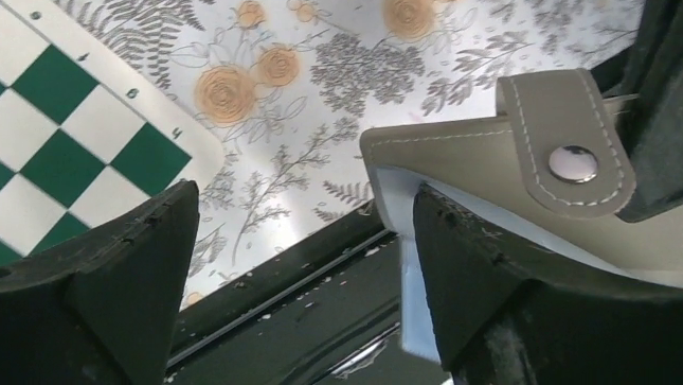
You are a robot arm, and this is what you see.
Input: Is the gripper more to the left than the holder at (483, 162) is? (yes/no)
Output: yes
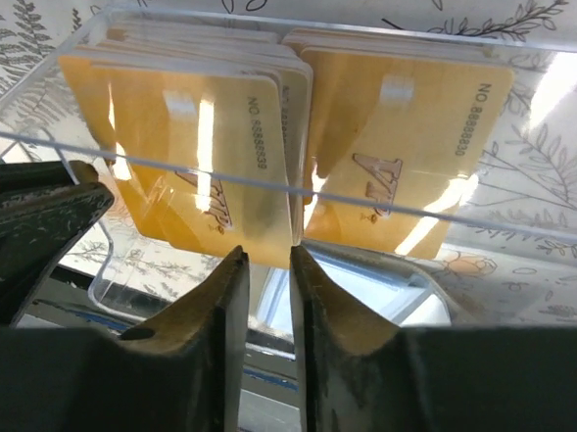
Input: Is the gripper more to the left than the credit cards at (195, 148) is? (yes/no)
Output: no
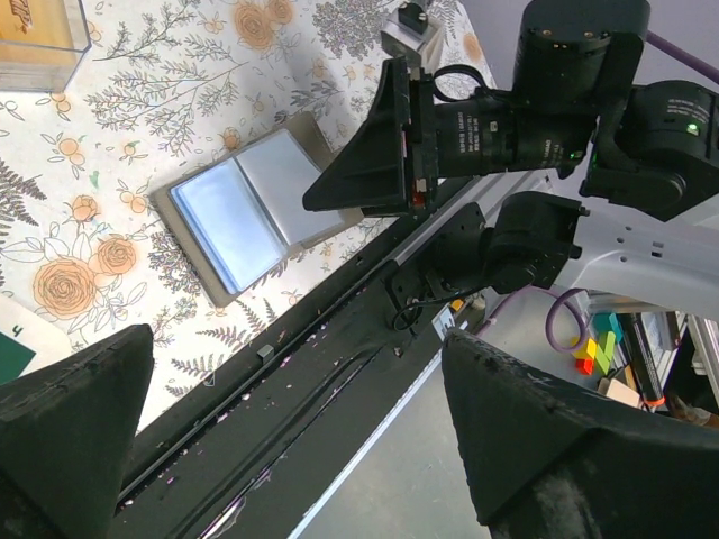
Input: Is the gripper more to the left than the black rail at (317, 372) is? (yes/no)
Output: yes
